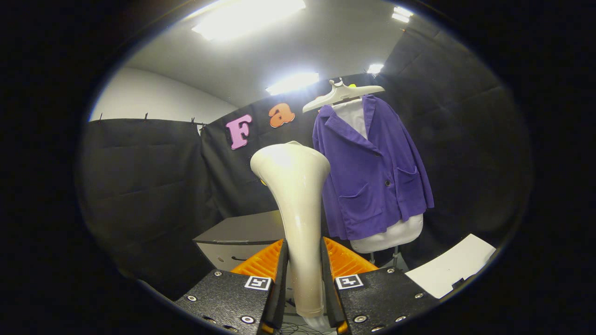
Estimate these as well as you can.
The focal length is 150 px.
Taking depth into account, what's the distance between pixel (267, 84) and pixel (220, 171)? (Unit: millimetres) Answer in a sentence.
The actual distance between pixel (267, 84) and pixel (220, 171) is close to 2320 mm.

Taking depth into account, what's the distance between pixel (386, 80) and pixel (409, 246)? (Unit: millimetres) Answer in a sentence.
The actual distance between pixel (386, 80) and pixel (409, 246) is close to 1710 mm.

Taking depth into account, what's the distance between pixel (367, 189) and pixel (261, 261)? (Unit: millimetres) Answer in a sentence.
The actual distance between pixel (367, 189) and pixel (261, 261) is close to 508 mm.

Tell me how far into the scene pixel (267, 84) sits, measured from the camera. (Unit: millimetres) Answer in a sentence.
The z-distance from the camera to pixel (267, 84) is 2424 mm.

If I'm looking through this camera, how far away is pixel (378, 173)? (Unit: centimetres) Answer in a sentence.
Along the camera's viewing axis, pixel (378, 173) is 51.0 cm out.

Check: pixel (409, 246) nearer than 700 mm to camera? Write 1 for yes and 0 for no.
0

